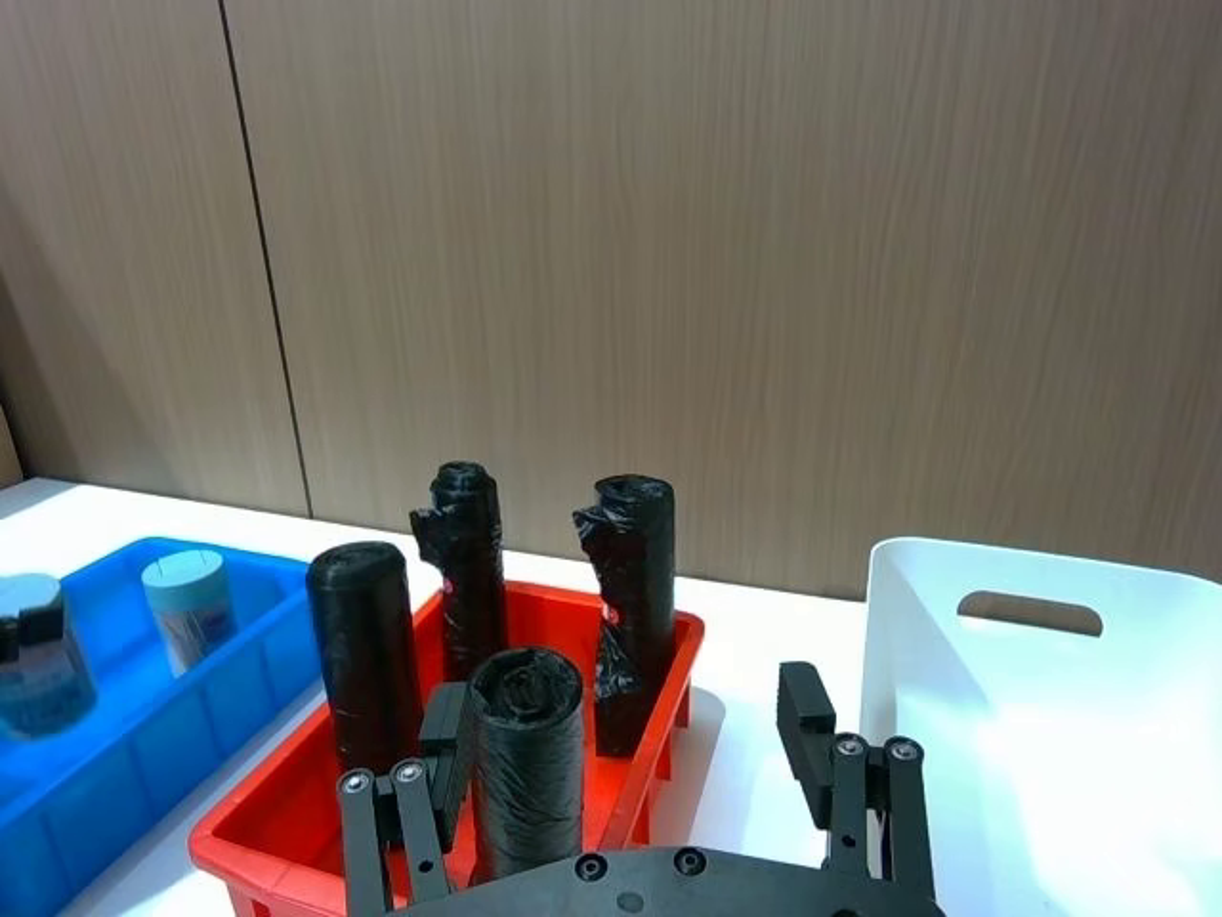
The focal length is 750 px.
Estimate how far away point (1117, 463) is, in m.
0.511
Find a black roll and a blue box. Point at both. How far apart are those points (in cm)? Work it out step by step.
Black roll: pixel (625, 533), depth ≈ 40.6 cm
Blue box: pixel (83, 791), depth ≈ 35.6 cm
Difference in the image plane ≈ 28.6 cm
Depth difference = 40.6 − 35.6 = 5.0 cm
Total distance = √(difference in the image plane² + depth difference²) = √(28.6² + 5.0²) = 29.0 cm
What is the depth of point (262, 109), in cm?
61.7
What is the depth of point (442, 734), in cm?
14.3
